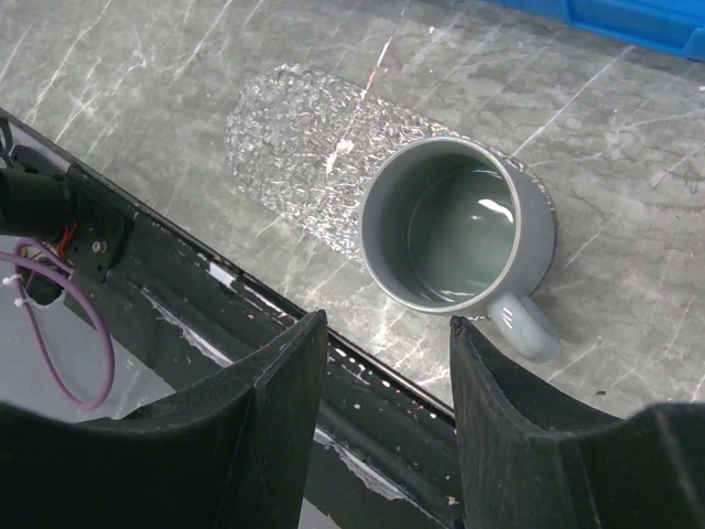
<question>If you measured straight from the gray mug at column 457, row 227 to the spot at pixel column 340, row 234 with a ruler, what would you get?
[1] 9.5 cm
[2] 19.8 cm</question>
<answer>[1]</answer>
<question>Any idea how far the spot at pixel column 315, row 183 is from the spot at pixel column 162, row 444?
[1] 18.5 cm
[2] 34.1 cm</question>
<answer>[2]</answer>
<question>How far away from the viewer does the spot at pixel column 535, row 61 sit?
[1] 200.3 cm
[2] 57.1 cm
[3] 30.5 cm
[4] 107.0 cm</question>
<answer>[3]</answer>
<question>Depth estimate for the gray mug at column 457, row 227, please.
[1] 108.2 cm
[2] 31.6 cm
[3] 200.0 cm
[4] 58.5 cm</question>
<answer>[2]</answer>
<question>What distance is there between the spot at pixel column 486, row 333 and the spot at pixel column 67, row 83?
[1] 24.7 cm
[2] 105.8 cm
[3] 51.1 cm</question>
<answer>[3]</answer>
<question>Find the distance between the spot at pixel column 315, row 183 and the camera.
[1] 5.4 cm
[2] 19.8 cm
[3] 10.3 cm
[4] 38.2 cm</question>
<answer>[4]</answer>
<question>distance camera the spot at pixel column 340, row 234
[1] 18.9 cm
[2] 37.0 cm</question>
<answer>[2]</answer>
